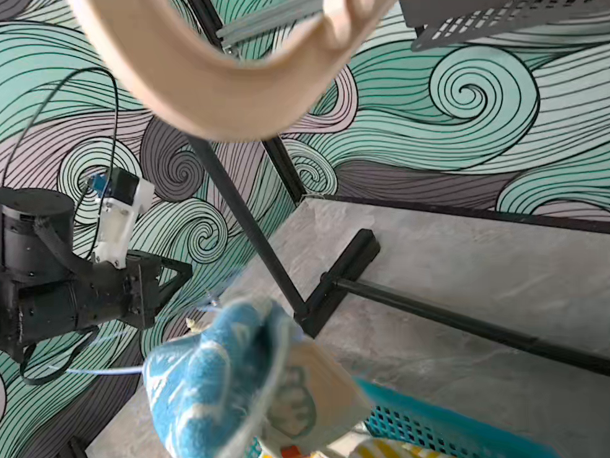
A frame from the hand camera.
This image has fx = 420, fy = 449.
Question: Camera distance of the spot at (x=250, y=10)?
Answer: About 80.9 centimetres.

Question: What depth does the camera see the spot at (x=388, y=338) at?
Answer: About 65.5 centimetres.

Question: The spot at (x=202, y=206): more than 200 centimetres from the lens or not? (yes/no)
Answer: No.

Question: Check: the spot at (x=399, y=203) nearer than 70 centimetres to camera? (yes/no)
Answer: No.

